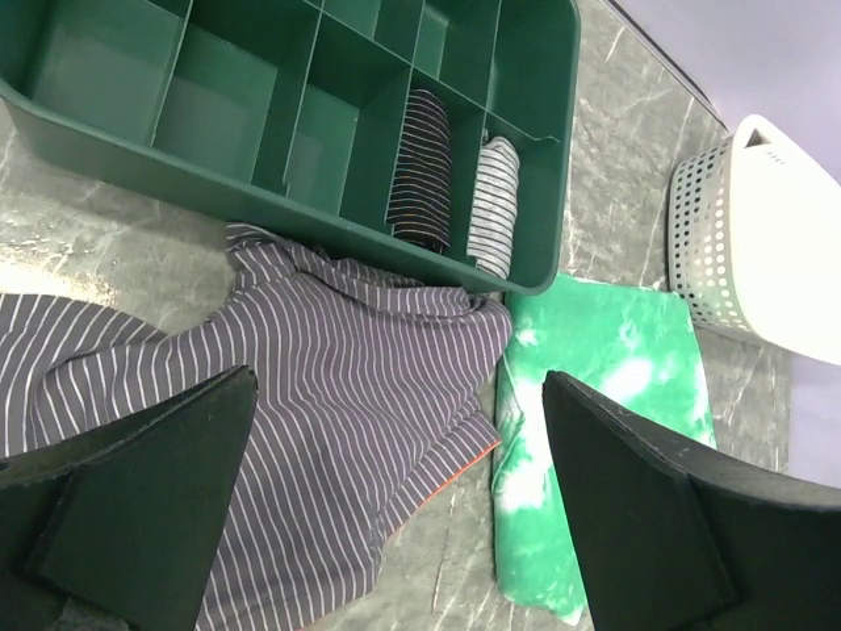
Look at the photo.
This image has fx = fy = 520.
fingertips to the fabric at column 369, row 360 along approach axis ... 0.12 m.
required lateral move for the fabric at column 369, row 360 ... Left.
